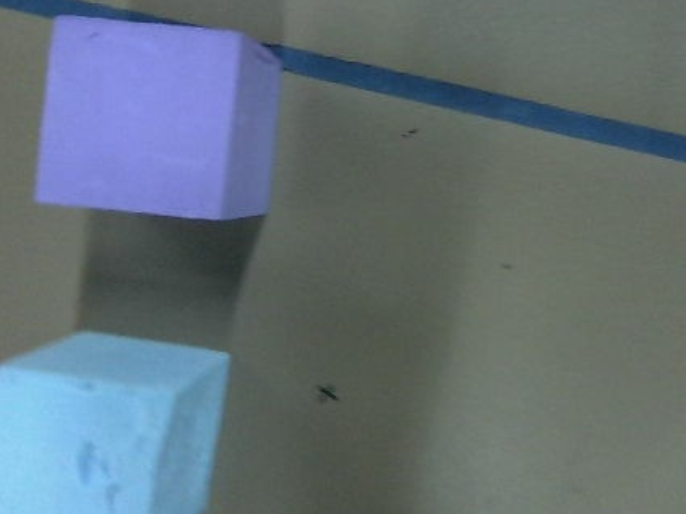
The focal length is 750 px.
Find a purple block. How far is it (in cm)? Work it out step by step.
Pixel: (159, 111)
Edges: (44, 108), (272, 130)
Size in pixels = sqrt((272 - 44)**2 + (130 - 108)**2) = 229 px
Real size ~ 7.5 cm
Depth = focal length * real size / size in pixels = 750 * 7.5 / 229 = 24.6 cm
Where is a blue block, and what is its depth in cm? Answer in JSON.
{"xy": [102, 425], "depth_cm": 23.2}
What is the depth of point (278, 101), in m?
0.29
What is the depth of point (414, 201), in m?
0.29
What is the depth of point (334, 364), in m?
0.29
